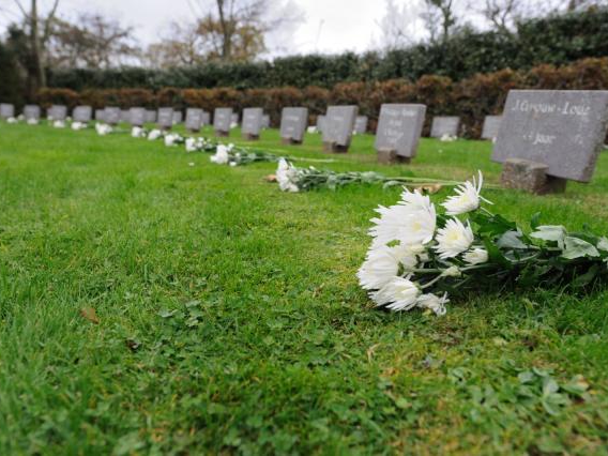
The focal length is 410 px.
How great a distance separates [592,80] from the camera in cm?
1045

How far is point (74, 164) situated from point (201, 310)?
4.70 metres

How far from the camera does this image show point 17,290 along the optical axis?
1716 millimetres

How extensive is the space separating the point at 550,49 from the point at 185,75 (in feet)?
58.0

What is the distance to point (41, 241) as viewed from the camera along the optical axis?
236cm

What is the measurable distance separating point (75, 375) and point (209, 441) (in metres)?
0.49

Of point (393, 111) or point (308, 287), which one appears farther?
point (393, 111)

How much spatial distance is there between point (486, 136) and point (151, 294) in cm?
1165

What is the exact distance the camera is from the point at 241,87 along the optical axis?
68.5ft

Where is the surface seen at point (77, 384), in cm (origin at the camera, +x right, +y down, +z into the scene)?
(-65, 45, 117)

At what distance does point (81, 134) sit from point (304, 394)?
451 inches

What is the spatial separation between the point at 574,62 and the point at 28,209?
1358 centimetres

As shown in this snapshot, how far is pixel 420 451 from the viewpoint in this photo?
101 cm

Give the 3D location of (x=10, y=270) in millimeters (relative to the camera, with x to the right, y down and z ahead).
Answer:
(-1412, 203, 1972)

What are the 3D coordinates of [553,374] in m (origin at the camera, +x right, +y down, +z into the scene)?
(0.76, 0.44, 1.22)

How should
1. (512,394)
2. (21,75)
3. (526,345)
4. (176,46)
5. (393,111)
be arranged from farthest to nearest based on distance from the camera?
(176,46) > (21,75) > (393,111) > (526,345) > (512,394)

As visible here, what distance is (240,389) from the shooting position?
46.9 inches

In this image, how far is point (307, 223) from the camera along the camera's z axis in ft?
9.36

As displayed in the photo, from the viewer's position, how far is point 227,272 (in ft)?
6.58

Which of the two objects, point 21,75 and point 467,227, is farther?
point 21,75

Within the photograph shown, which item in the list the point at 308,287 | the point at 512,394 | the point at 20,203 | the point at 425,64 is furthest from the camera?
the point at 425,64

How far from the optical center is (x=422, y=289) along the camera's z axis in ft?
5.43

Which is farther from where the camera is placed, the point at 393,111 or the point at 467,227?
the point at 393,111
